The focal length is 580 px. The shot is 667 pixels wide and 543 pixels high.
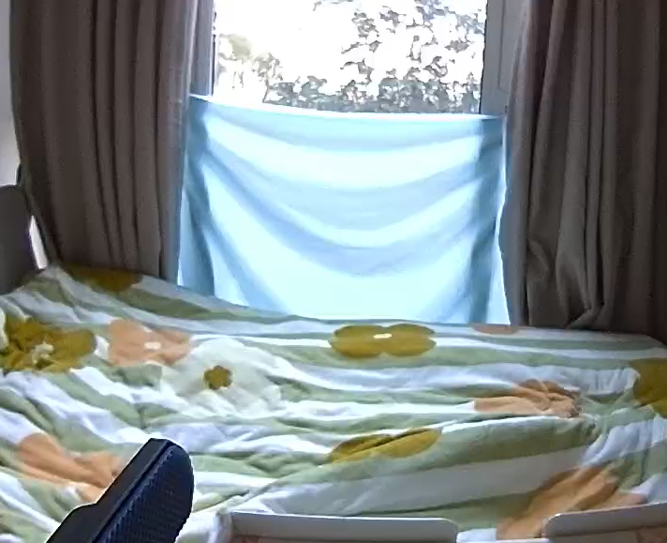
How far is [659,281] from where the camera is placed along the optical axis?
151.5 centimetres

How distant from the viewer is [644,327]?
1.563 meters

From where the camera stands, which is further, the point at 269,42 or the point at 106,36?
the point at 269,42

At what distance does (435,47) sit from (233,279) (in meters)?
0.965

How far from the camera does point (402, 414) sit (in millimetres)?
1157

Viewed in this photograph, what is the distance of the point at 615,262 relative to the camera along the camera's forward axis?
1516mm

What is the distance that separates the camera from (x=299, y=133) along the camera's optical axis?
173.1cm

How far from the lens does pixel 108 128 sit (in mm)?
1599

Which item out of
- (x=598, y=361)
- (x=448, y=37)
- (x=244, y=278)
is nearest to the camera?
(x=598, y=361)

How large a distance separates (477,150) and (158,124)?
960 mm

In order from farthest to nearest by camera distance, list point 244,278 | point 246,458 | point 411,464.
point 244,278 > point 246,458 > point 411,464

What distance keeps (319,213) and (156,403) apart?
0.822 meters

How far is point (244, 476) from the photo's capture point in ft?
3.265

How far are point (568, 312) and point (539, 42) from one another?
80.1 centimetres

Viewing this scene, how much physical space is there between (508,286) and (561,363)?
470mm

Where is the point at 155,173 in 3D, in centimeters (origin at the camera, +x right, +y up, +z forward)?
(-53.9, 28.7, 165.8)

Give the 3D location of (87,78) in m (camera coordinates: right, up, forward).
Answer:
(-0.750, 0.562, 1.546)

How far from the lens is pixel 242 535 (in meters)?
0.617

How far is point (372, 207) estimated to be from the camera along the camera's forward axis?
176.9cm

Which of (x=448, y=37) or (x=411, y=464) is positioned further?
(x=448, y=37)

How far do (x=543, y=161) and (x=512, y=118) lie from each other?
15.3cm

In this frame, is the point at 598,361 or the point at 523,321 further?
the point at 523,321

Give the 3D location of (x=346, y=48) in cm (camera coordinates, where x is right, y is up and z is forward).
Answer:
(2.2, 67.9, 168.0)
